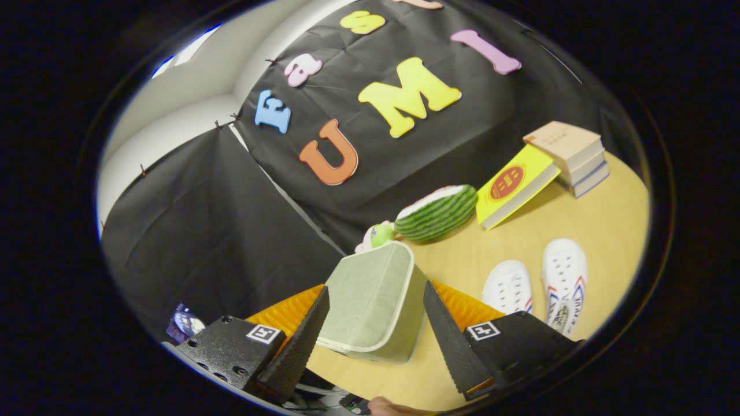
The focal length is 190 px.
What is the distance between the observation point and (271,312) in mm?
85

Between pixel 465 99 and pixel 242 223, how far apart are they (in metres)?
1.293

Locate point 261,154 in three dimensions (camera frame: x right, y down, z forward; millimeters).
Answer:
(-738, -414, 992)

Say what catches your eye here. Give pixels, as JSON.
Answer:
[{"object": "table", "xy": [607, 231]}]

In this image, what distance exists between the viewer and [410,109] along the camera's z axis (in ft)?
2.062

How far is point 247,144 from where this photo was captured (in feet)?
3.292

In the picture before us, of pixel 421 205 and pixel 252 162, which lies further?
pixel 252 162

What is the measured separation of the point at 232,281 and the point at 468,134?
54.17 inches

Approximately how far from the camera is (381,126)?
2.309ft

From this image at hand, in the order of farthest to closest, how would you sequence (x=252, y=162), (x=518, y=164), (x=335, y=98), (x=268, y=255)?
(x=252, y=162)
(x=268, y=255)
(x=335, y=98)
(x=518, y=164)

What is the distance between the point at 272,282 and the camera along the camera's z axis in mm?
841

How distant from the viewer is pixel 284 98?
2.463ft

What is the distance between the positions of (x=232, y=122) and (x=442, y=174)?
61.42 inches

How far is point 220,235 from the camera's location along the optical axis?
29.52 inches

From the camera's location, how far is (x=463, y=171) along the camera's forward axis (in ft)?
2.252

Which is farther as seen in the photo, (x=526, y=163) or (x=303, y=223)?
(x=303, y=223)

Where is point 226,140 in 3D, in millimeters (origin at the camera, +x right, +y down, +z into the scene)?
(-1110, -599, 939)

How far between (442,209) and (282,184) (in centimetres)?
94.0
